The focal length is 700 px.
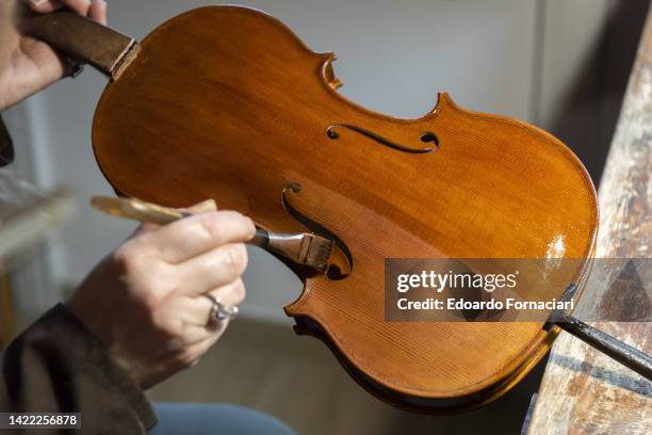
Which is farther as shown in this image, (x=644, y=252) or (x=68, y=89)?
(x=68, y=89)

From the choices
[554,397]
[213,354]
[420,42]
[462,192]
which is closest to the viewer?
[554,397]

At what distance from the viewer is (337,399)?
1514mm

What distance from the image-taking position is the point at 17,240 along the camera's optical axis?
0.64 metres

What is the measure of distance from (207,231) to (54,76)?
1.36 ft

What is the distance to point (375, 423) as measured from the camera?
1.44 metres

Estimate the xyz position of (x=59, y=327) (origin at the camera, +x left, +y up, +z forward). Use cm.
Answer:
(17, -7, 46)

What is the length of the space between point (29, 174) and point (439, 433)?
1.06m

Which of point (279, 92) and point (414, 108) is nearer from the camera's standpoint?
point (279, 92)

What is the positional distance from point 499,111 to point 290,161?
848 millimetres

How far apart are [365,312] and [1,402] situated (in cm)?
28

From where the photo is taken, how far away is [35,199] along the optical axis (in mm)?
697

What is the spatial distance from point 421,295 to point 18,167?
47.0 inches

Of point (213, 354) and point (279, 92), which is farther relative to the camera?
point (213, 354)

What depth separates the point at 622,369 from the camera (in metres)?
0.54

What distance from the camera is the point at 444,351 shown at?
1.79 feet

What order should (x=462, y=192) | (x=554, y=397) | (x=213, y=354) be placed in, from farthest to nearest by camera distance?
(x=213, y=354)
(x=462, y=192)
(x=554, y=397)

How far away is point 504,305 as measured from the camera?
55 centimetres

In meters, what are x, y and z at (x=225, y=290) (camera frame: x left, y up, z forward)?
(0.07, -0.05, 0.48)

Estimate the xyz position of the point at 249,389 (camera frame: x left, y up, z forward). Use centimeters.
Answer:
(17, -39, 157)

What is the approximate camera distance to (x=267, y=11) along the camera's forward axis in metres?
1.38

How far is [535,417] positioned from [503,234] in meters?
0.15

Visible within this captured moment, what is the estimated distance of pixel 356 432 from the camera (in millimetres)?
1437
